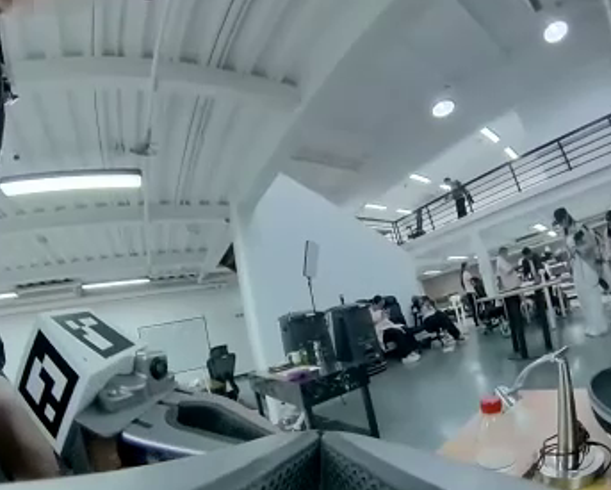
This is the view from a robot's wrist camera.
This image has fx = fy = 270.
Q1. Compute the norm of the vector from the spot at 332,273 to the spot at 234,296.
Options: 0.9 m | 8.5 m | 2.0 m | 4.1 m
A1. 2.0 m

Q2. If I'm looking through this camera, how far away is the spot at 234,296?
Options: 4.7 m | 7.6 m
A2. 4.7 m

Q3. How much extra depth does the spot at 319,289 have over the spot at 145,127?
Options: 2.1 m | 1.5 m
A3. 1.5 m

